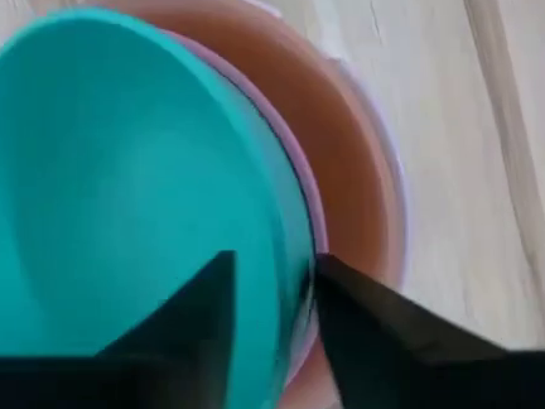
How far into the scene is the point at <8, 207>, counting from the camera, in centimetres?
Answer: Approx. 16.6 centimetres.
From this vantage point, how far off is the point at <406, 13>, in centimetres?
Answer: Approx. 22.3 centimetres.
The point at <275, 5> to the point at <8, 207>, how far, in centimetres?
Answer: Approx. 17.3 centimetres.
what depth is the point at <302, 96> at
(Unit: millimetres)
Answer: Approx. 139 millimetres.
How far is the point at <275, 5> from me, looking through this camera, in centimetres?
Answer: Approx. 23.0 centimetres.
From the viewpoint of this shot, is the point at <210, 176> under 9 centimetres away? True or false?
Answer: False.
